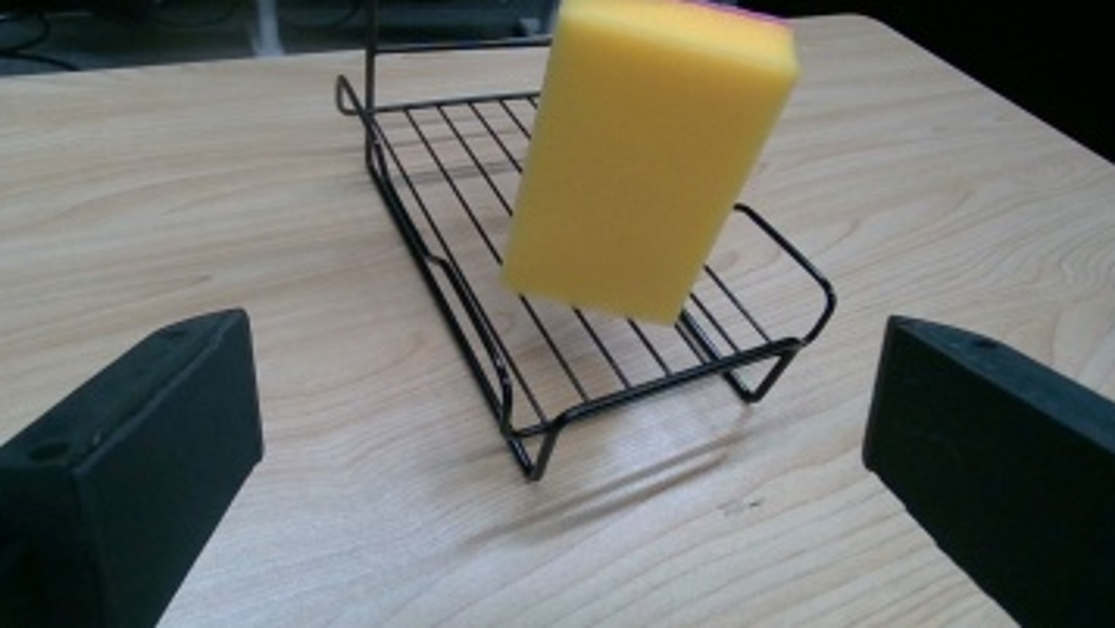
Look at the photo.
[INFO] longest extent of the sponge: 11.0 cm
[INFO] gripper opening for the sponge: 6.6 cm
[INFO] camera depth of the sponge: 19.0 cm
